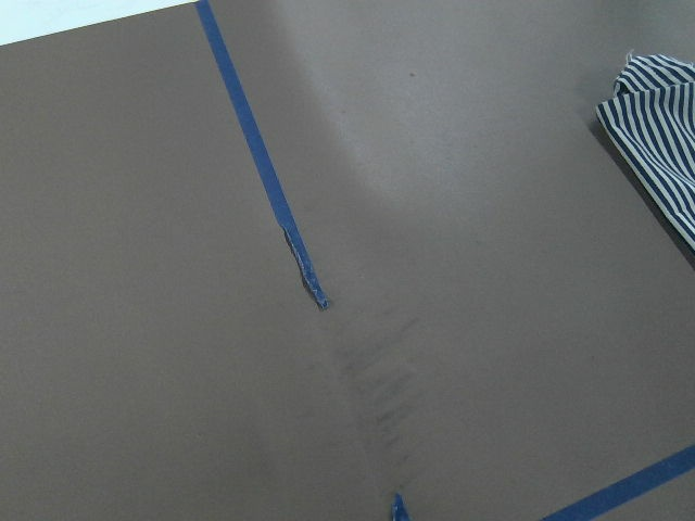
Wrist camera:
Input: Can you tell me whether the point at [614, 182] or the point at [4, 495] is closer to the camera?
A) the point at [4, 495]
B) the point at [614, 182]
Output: A)
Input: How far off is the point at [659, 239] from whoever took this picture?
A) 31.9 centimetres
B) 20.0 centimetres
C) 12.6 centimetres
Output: A)
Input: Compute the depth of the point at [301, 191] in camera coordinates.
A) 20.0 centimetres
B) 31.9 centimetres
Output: B)
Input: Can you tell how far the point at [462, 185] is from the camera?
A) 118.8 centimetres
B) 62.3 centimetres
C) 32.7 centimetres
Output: C)
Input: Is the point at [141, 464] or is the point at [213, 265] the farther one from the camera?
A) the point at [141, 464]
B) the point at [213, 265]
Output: B)
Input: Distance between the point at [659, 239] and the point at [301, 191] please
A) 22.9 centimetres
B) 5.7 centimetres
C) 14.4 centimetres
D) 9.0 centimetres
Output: A)
